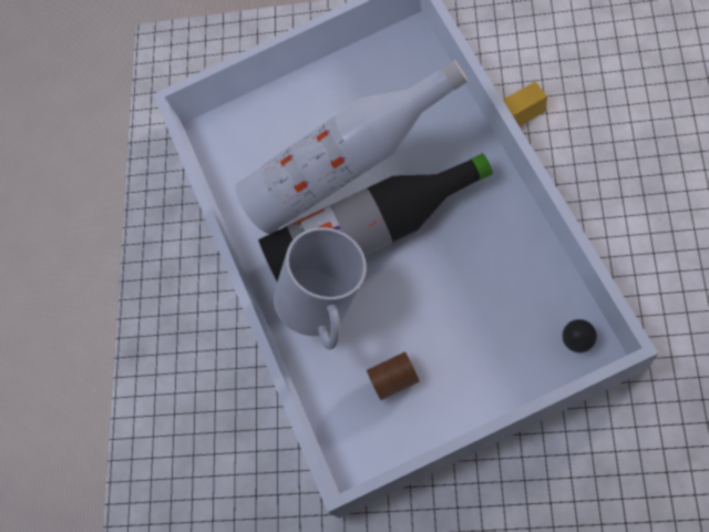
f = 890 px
1. Does the gap between the lens and the bottle at 380,210 exceed 250 cm?
A) Yes B) No
B
2. Taking depth into account, what's the distance between the point at 553,313 and the ball at 579,336?
A) 6.2 cm B) 34.6 cm C) 19.5 cm D) 11.0 cm
A
3. In the actual world, the bottle at 380,210 is how far from the mug at 320,274?
A) 10.7 cm B) 18.1 cm C) 30.7 cm D) 52.0 cm
A
4. Relative to the camera, is the point at 667,8 farther off than the ball at 579,336?
A) Yes B) No
A
